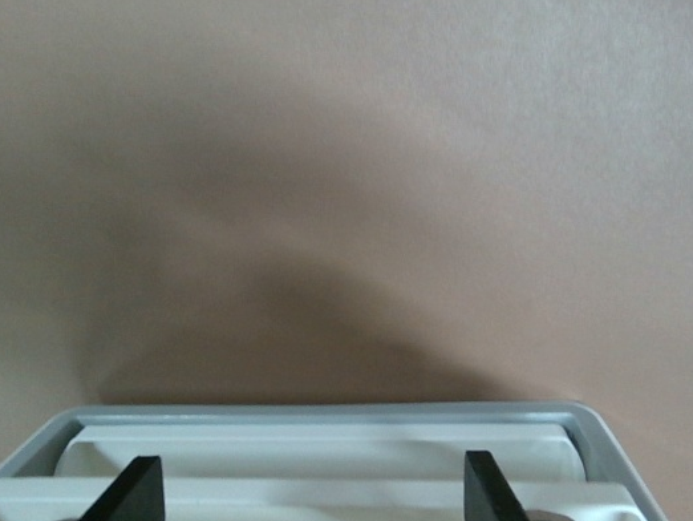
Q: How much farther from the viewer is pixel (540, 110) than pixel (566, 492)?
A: 3.9 centimeters.
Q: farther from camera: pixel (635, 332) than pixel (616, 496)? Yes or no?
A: Yes.
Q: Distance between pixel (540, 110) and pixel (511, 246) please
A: 6.1 centimeters.
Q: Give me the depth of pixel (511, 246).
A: 23.8 centimeters.
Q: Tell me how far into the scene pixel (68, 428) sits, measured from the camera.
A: 26.7 centimeters.
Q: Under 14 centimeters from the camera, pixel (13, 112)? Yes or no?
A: No.
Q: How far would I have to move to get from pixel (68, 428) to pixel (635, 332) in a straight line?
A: 29.1 centimeters.
